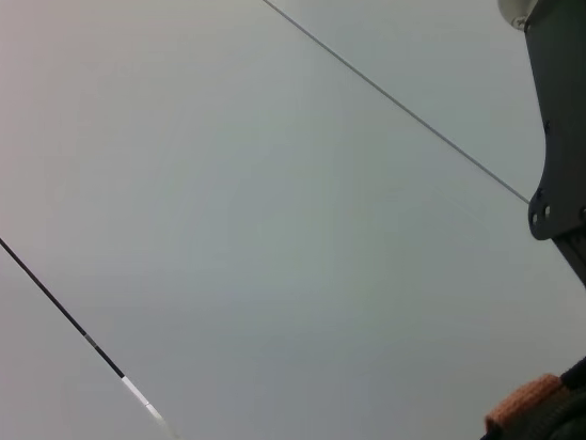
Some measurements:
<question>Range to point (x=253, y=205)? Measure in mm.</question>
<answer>611 millimeters</answer>
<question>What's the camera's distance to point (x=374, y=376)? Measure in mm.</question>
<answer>541 millimeters</answer>
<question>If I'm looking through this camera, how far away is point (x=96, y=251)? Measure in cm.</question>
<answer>58.6 centimeters</answer>
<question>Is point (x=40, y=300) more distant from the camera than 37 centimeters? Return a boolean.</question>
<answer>true</answer>
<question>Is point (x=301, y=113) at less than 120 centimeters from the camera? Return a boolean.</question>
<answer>true</answer>
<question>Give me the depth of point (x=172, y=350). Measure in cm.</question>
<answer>54.8 centimeters</answer>
